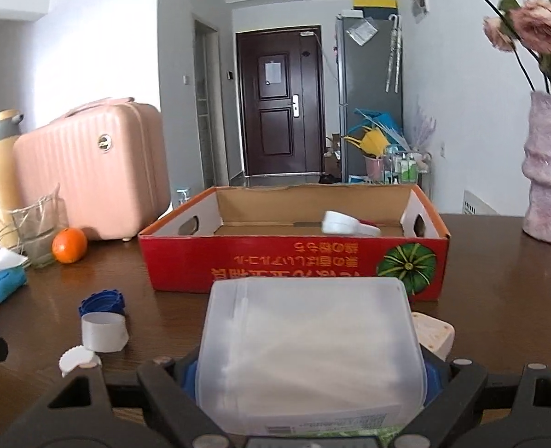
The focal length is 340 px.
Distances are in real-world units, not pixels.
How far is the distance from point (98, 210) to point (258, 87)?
14.281 feet

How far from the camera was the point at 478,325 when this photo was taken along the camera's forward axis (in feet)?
0.852

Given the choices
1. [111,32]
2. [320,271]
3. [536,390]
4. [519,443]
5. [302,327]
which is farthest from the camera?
[111,32]

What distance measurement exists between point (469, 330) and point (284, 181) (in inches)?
163.99

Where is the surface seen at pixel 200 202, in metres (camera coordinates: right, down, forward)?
(-0.113, -0.033, 0.510)

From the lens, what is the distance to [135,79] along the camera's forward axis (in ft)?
8.229

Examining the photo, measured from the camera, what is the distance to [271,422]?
0.313 feet

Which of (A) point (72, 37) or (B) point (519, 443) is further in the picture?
(A) point (72, 37)

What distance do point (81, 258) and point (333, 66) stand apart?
4.412 metres

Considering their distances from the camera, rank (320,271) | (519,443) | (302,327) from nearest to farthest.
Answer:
1. (519,443)
2. (302,327)
3. (320,271)

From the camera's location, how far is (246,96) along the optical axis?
178.62 inches

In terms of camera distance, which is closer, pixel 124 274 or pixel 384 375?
pixel 384 375

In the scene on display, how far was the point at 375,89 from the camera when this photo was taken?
2.701m

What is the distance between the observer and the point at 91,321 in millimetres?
273

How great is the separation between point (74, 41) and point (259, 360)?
11.451ft

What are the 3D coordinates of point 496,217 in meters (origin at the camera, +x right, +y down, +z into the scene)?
(0.403, -0.023, 0.537)

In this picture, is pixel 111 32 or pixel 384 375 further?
pixel 111 32

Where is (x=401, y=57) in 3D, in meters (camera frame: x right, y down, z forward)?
(1.019, -1.452, 2.534)

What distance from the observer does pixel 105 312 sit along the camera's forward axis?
0.292 metres

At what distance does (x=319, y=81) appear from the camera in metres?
4.315

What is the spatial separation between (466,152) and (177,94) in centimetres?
247.4

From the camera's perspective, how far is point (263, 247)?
1.062 feet

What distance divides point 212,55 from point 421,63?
2663 millimetres
